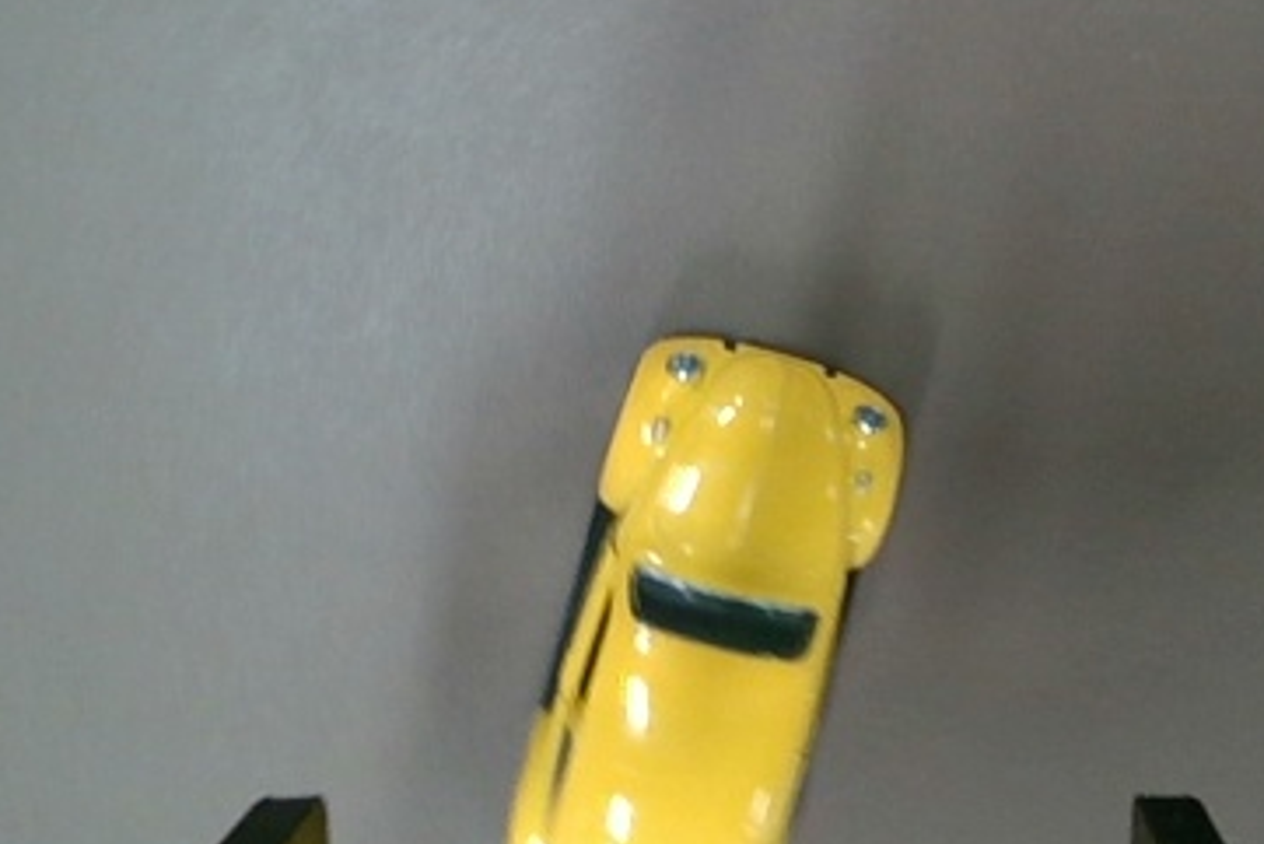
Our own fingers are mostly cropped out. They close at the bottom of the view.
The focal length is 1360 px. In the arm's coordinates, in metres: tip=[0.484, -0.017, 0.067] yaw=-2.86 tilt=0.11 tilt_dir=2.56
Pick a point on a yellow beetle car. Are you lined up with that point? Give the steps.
Yellow beetle car: at (751, 478)
Spot straight below the gripper: (731, 676)
Gap right in the image ≈ 0.004 m
Gap up in the image ≈ 0.028 m
Image right, in the arm's axes = (cos(yaw), sin(yaw)) = (cos(-2.86), sin(-2.86)) = (-0.961, -0.278)
Image up, in the arm's axes = (-sin(yaw), cos(yaw)) = (0.278, -0.961)
Move = gap right · image right + gap up · image up = 0.004 · (-0.961, -0.278) + 0.028 · (0.278, -0.961) = (0.004, -0.028) m
Goal = tip + move = (0.484, -0.017) + (0.004, -0.028) = (0.488, -0.045) m
Distance to move = √(0.004² + (-0.028)²) = 0.028 m
Lined up (within 0.02 m)? 0.028 ≥ 0.02, so no
